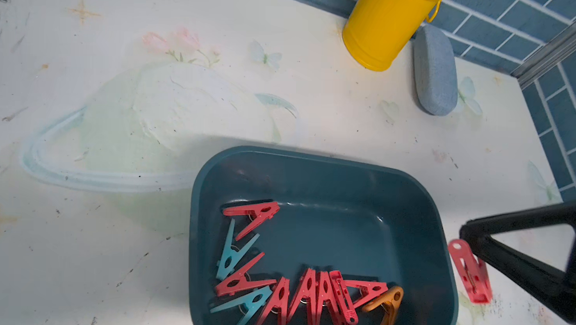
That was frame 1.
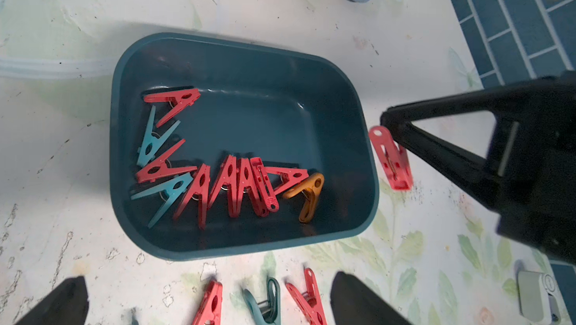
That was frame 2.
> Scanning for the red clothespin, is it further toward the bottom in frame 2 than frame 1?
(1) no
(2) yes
(1)
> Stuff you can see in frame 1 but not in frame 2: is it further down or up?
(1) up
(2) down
(1)
